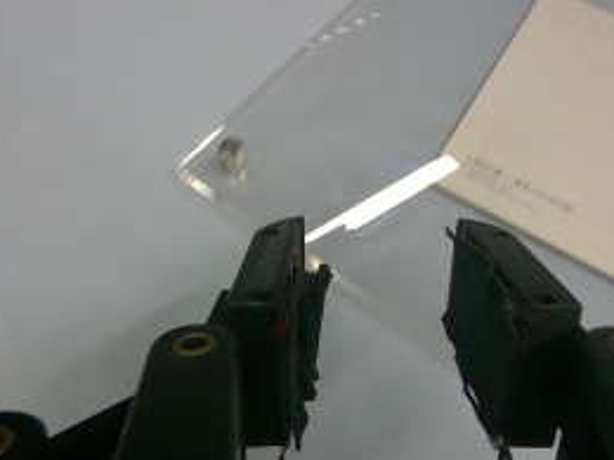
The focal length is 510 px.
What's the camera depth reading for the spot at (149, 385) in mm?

64 mm

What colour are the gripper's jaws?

black

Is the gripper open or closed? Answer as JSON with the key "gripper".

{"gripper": "open"}

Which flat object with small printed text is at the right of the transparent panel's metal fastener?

a beige card-like sheet

